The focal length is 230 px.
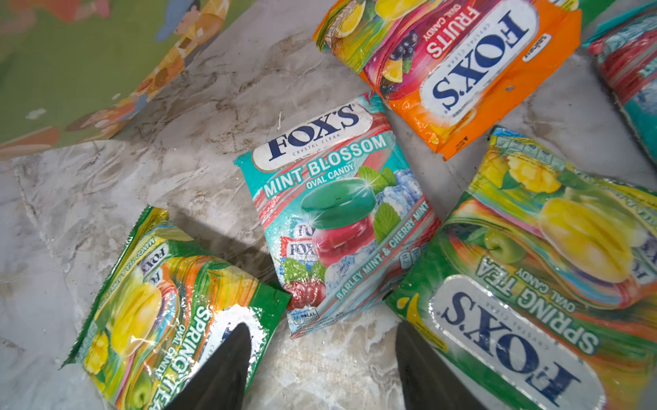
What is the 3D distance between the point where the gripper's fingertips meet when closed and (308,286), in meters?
0.06

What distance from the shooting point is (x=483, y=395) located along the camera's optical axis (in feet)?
0.51

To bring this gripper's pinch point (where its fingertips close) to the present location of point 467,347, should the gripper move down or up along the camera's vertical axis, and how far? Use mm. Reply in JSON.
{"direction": "down", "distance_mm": 30}

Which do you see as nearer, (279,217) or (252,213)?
(279,217)

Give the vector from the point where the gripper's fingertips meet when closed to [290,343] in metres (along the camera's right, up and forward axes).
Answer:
(-0.026, -0.051, 0.084)

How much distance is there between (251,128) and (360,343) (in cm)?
19.7

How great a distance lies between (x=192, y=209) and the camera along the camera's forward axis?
0.21 meters

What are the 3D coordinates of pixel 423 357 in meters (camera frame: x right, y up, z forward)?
(0.032, -0.046, 0.073)

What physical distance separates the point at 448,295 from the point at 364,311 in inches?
2.45

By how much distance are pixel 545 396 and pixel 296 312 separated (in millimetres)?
149

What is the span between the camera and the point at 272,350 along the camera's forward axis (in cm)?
18.1

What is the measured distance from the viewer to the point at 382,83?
0.18 meters

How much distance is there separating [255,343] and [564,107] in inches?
11.09

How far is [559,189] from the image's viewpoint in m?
0.14

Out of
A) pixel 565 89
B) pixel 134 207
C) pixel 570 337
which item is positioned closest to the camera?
pixel 570 337

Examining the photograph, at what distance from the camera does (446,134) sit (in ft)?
0.54

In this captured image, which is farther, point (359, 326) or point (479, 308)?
point (359, 326)

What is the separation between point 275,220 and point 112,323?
141 millimetres

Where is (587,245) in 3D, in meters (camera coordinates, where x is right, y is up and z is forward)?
(0.151, -0.022, 0.131)

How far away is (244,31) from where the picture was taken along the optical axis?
0.792 ft

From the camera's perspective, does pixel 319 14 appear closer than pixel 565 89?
No

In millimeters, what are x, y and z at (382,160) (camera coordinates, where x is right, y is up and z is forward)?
(43, 30, 167)

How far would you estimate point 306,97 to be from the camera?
0.708ft

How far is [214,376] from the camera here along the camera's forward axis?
2.61 inches

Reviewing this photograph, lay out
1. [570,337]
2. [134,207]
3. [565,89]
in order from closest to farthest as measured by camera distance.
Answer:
1. [570,337]
2. [565,89]
3. [134,207]

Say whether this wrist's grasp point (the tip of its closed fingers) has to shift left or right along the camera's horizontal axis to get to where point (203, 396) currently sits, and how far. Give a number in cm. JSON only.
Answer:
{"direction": "left", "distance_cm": 3.2}

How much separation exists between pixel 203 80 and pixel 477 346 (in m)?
0.31
